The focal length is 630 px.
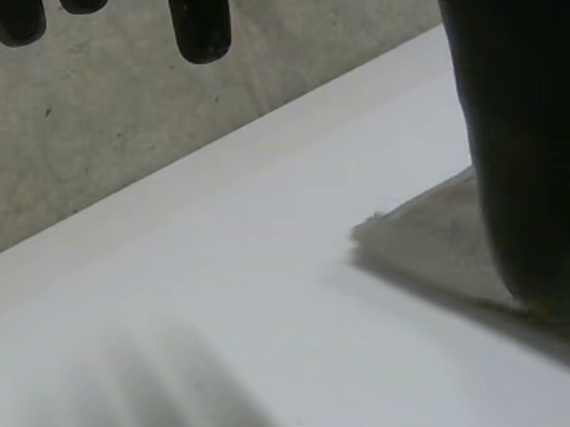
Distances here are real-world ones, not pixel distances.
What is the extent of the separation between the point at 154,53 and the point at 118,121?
76 mm

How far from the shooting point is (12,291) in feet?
1.528

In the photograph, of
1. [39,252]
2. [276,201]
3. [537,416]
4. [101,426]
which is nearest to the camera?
[537,416]

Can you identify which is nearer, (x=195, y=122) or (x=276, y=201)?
(x=276, y=201)

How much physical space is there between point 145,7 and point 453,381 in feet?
1.615

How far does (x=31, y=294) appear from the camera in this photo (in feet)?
1.446

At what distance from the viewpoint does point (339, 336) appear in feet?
0.878

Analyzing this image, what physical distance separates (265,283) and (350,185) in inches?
4.20

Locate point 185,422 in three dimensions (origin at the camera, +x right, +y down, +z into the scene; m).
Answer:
(-0.040, 0.084, 0.250)

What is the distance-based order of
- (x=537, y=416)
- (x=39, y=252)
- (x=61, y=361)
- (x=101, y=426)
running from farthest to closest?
(x=39, y=252) > (x=61, y=361) > (x=101, y=426) > (x=537, y=416)

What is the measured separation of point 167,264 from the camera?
1.311ft

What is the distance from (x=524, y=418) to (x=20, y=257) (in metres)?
0.456

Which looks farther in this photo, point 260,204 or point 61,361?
point 260,204

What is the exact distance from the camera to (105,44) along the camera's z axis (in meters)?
0.586

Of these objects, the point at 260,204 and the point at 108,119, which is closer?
the point at 260,204

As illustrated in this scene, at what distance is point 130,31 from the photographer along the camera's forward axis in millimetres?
594

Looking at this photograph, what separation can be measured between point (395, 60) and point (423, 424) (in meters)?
0.522

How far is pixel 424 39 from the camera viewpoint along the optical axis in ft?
2.341

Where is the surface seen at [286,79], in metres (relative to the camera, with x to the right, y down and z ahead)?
(0.000, -0.144, 0.681)

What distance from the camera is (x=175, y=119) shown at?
0.633m

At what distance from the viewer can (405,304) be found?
0.272 m

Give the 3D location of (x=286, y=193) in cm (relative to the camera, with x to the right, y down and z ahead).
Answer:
(0.0, -1.4, 43.5)

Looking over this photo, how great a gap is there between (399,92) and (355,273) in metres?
0.293
